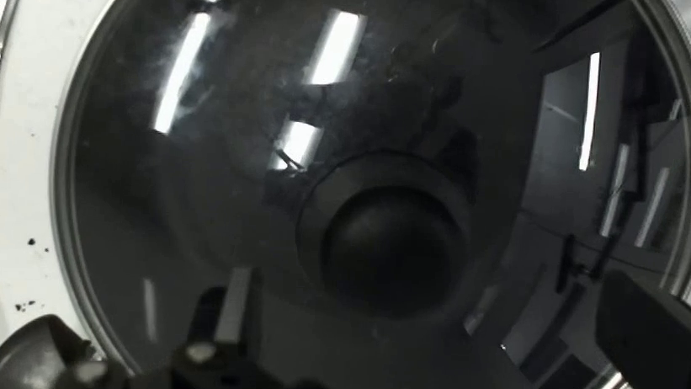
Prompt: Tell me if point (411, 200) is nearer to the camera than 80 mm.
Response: No.

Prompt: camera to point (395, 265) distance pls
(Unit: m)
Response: 0.185

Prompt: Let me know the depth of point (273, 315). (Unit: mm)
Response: 244

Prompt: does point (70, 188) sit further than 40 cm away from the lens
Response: No.

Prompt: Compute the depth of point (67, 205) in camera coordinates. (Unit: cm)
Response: 24.4

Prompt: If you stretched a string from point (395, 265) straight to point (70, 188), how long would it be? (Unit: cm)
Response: 14.1

